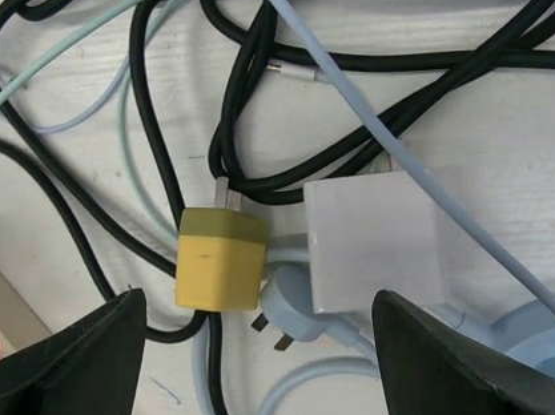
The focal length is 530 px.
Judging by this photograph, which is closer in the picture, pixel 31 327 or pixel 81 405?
pixel 81 405

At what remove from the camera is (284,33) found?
0.775ft

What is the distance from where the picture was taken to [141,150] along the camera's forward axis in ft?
0.90

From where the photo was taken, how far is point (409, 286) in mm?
208

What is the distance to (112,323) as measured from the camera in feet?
0.38

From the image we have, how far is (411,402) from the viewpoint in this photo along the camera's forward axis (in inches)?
4.27

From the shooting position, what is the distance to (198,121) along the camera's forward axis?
0.857 ft

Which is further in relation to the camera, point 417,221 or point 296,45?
point 296,45

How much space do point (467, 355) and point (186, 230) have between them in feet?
0.51

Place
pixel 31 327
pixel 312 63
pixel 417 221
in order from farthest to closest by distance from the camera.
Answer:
pixel 31 327 → pixel 312 63 → pixel 417 221

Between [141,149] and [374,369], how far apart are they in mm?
166

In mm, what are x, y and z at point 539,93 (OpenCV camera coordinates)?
(107, -46, 217)

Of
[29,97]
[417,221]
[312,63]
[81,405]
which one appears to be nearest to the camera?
[81,405]

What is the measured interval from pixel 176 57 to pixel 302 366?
17.2 centimetres

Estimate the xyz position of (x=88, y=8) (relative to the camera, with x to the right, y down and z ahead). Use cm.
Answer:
(-9.4, -9.9, 26.3)

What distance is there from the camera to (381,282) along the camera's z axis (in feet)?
0.69

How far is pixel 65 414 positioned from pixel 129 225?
0.21 m

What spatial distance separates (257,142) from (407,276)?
9.6cm

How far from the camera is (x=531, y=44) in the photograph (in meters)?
0.20

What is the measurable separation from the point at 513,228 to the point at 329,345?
106 mm

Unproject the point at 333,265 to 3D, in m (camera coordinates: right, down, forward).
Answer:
(0.023, 0.024, 0.213)

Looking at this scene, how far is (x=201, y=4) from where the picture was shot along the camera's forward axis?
0.792ft

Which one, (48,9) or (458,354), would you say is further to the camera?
(48,9)
